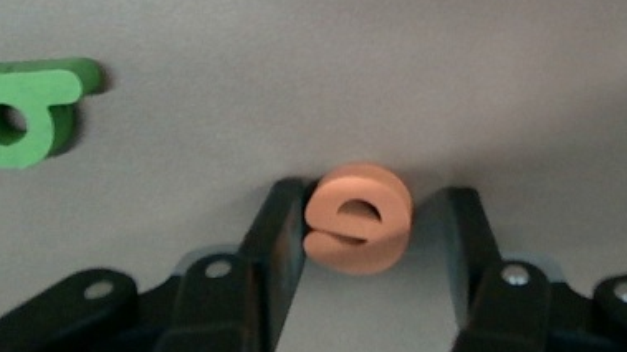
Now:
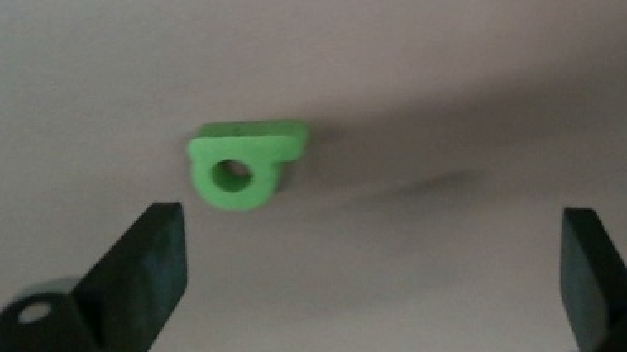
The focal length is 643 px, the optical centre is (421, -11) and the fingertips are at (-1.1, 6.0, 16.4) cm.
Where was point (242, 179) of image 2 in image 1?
[18, 130]
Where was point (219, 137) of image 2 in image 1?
out of view
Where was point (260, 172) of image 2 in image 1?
[35, 118]
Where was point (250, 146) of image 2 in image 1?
[22, 85]
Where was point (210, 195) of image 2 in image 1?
out of view
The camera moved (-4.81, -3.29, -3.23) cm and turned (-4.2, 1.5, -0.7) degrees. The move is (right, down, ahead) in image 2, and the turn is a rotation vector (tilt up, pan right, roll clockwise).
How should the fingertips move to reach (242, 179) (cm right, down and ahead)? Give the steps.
Match in image 1: (18, 130)
Lens distortion: small
With the camera's turn undone = (18, 130) rotated by (4.2, -1.5, 0.7) degrees = (-2, 78)
Parallax in x = -2 − 242 = -244 px
Pixels from centre = -2 − 421 = -423 px
Depth = (focal length × move right − pixels from centre × move ahead) ÷ parallax = (643 × (-4.81) − (-423) × (-3.23)) ÷ (-244) = (-3092.83 − 1366.29) ÷ (-244) = -4459.12 ÷ (-244) = 18.3 cm
Right of the camera = (x − centre x) × depth ÷ focal length = (242 − 421) × 18.3 ÷ 643 = -5.1 cm
Down from the camera = (y − centre y) × depth ÷ focal length = (179 − (-11)) × 18.3 ÷ 643 = 5.4 cm
From the fingertips = (right, down, depth) − fingertips = (-5.1, 5.4, 18.3) − (-1.1, 6.0, 16.4) = (-4.0, -0.6, 1.9) cm
Between the fingers? no
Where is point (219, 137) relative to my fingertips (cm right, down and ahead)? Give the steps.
Match in image 1: out of view, so can't triangulate
Estimated depth ≈ 17.5 cm
Right of the camera = (x − centre x) × depth ÷ focal length = (219 − 421) × 17.5 ÷ 643 = -5.5 cm
Down from the camera = (y − centre y) × depth ÷ focal length = (137 − (-11)) × 17.5 ÷ 643 = 4.0 cm
From the fingertips = (right, down, depth) − fingertips = (-5.5, 4.0, 17.5) − (-1.1, 6.0, 16.4) = (-4.4, -2.0, 1.1) cm
Between the fingers? no
